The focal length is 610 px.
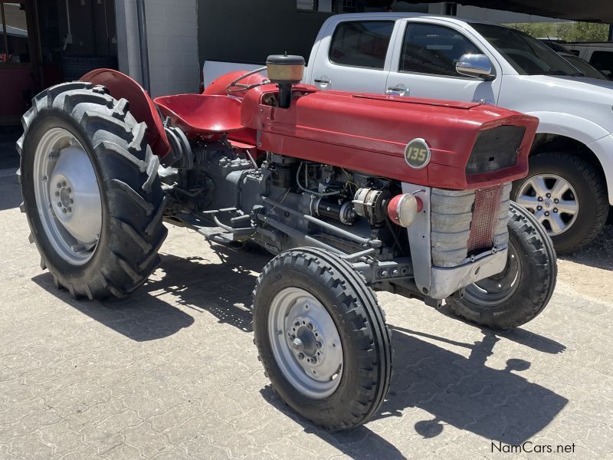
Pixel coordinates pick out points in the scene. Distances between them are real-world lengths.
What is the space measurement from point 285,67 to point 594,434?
7.88 ft

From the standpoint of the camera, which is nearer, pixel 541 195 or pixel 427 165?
pixel 427 165

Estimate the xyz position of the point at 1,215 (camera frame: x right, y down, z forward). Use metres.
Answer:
(-3.09, -0.15, 6.21)

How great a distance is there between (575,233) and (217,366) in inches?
145

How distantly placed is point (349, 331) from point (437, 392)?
2.99 ft

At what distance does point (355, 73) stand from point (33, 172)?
10.4 feet

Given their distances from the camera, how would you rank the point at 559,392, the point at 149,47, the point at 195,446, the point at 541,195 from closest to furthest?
the point at 195,446 < the point at 559,392 < the point at 541,195 < the point at 149,47

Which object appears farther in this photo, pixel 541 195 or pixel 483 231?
pixel 541 195

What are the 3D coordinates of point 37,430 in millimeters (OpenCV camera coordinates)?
(-1228, 913, 2801)

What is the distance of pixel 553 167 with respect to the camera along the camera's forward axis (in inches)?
219

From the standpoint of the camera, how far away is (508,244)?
12.1 ft

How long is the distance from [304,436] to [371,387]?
471 mm

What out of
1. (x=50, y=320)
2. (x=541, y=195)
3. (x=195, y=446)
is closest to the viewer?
(x=195, y=446)

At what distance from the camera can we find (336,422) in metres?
2.75

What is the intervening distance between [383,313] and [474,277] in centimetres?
70

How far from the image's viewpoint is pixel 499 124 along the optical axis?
2.83 metres

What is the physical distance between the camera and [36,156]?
14.3 feet

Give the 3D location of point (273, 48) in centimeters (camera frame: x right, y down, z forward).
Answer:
(-60, -335, 1134)

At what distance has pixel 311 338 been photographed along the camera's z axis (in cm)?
287

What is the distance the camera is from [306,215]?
3471 millimetres

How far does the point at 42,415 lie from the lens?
2.91 metres

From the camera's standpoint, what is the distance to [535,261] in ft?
11.8

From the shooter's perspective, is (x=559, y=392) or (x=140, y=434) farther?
(x=559, y=392)
